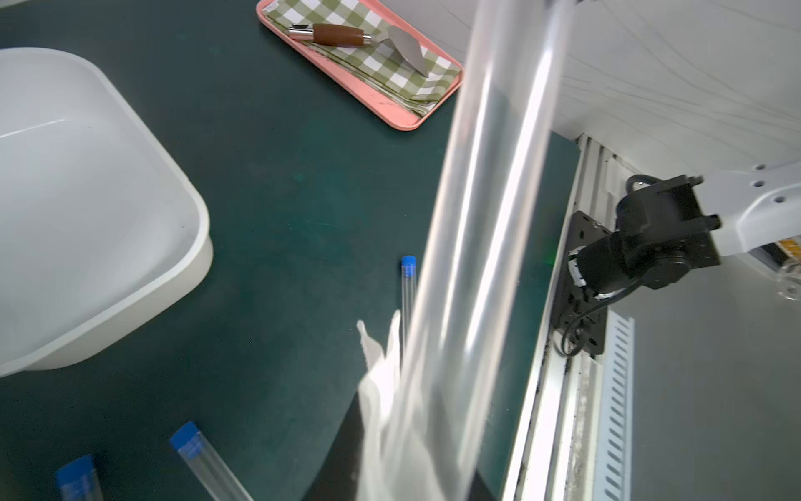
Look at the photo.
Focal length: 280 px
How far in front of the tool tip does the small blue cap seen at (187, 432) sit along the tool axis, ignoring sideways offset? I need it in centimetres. Approximately 6.4 centimetres
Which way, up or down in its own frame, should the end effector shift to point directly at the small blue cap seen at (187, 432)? Down
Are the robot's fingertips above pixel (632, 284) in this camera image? No
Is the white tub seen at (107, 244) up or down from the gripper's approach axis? Down
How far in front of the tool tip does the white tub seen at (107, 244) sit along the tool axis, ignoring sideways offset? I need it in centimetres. Approximately 16.0 centimetres
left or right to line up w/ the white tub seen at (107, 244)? Left
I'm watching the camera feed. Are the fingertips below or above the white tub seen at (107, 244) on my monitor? Below
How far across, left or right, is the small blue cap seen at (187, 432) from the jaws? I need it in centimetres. 15.4 centimetres left
